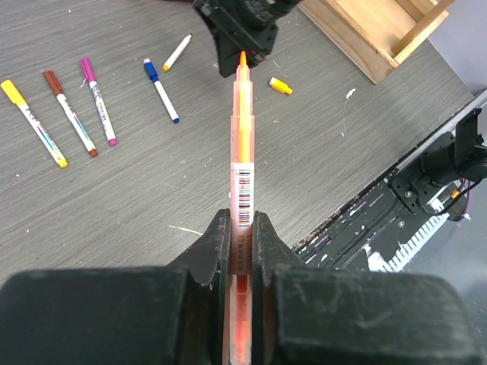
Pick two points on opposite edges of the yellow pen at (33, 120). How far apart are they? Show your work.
Physical size ≈ 14.1 cm
Endpoints: (4, 81), (66, 165)
Size in pixels = sqrt((66 - 4)^2 + (165 - 81)^2) = 104 px
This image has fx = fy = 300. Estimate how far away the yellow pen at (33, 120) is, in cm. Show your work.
Depth = focal length * physical size / size in pixels = 300 * 14.1 / 104 = 40.7 cm
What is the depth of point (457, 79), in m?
0.649
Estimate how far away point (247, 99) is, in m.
0.121
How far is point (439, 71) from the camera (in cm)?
64.1
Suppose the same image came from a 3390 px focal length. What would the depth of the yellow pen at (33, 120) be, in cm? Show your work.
Depth = focal length * physical size / size in pixels = 3390 * 14.1 / 104 = 459.6 cm
